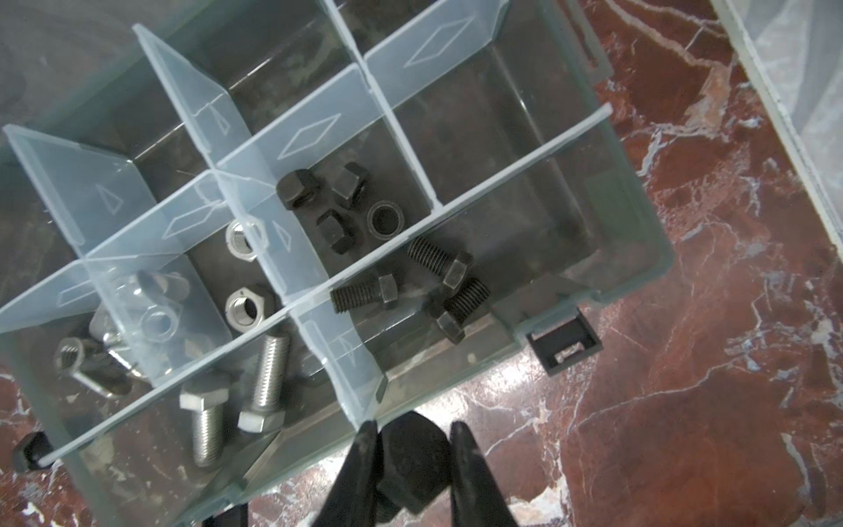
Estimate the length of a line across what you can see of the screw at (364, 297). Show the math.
Real span ≈ 3.4 cm
Opposite edges: (333, 305), (397, 289)
Apparent span = √((397 − 333)² + (305 − 289)²) = 66 px
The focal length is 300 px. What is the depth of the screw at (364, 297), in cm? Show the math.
Depth = focal length × real span ÷ apparent span = 300 × 3.4 ÷ 66 = 15.5 cm
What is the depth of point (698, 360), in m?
0.171
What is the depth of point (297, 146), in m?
0.144
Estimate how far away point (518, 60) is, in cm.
15.4
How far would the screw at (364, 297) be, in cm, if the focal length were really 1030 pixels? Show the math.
Depth = focal length × real span ÷ apparent span = 1030 × 3.4 ÷ 66 = 53.1 cm
